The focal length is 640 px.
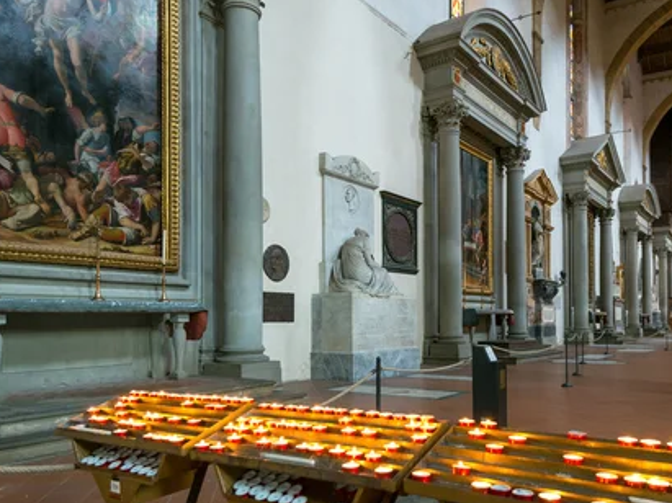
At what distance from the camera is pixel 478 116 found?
14.3 metres

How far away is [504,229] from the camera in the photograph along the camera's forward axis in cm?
1679

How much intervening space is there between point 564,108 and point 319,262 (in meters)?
15.1

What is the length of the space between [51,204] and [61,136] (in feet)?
2.40

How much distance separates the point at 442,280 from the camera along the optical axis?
13101mm

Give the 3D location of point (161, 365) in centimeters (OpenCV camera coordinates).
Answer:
(-203, 133, 770)

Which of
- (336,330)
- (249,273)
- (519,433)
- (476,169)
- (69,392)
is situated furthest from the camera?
(476,169)

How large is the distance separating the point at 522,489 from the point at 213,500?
9.46 feet

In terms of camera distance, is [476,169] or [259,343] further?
[476,169]

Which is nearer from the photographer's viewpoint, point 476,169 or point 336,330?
point 336,330

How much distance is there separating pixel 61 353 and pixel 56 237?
3.89 feet

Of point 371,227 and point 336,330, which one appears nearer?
point 336,330

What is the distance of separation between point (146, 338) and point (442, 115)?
818 cm

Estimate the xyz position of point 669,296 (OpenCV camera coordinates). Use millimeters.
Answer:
(19540, 2631, 36192)

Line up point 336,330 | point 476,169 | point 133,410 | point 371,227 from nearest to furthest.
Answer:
point 133,410
point 336,330
point 371,227
point 476,169

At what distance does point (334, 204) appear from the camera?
34.5ft

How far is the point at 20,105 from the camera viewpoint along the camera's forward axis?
652cm

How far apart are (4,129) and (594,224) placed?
21377mm

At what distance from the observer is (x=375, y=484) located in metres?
1.80

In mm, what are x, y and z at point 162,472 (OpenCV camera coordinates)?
(-640, 824, 2438)

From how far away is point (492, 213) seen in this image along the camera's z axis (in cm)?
1616

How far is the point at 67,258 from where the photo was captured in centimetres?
678

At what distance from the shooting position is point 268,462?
203 centimetres
